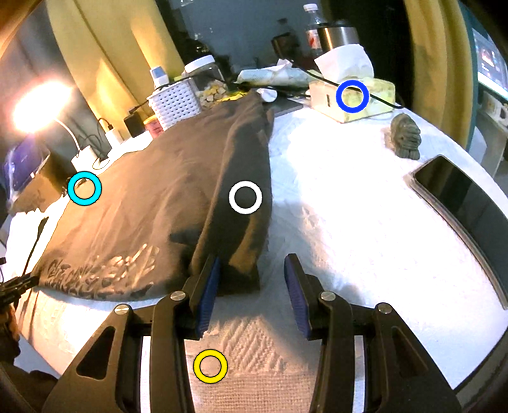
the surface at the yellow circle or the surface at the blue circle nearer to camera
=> the surface at the yellow circle
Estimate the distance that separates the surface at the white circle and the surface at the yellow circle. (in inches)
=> 5.0 in
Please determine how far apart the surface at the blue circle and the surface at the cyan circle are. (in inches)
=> 23.3 in
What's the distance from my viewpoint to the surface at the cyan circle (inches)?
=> 14.3 in
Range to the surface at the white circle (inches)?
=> 6.2 in
